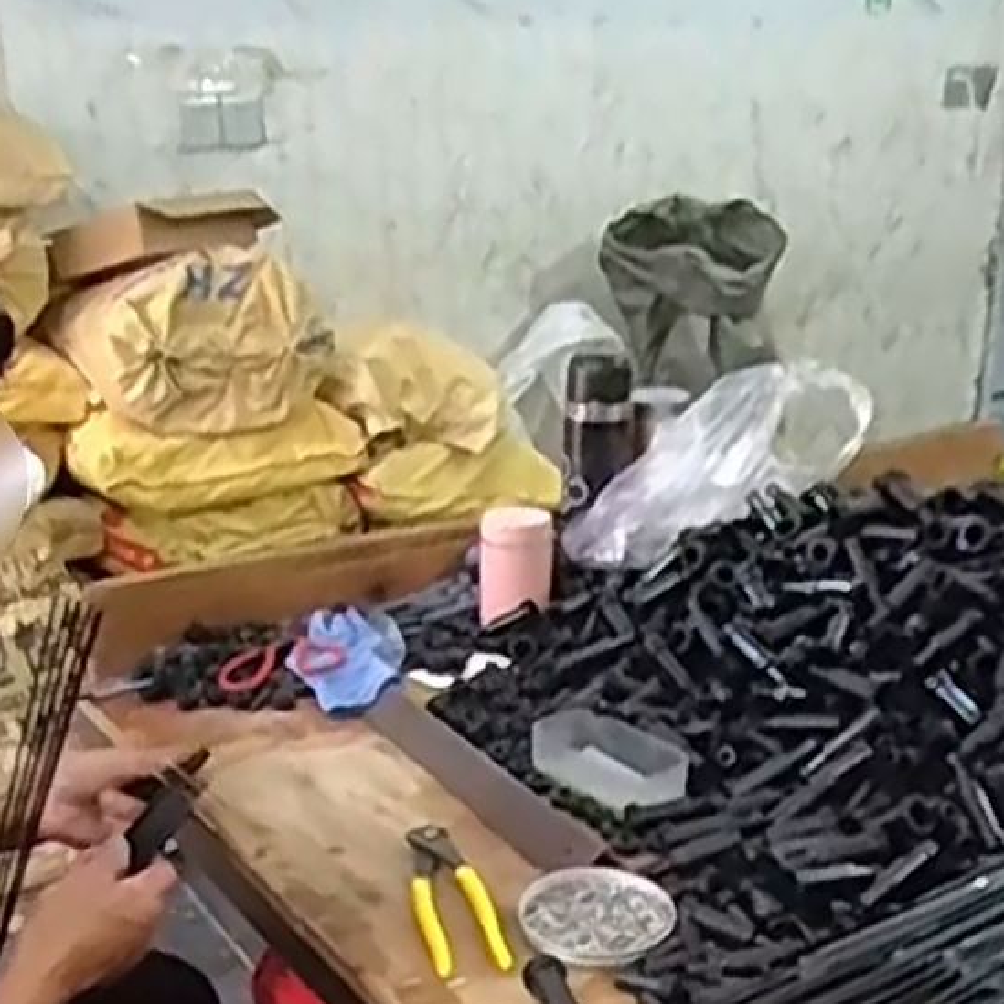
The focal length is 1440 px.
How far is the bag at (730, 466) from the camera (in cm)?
129.9
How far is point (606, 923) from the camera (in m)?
0.86
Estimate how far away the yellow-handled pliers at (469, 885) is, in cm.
90.7
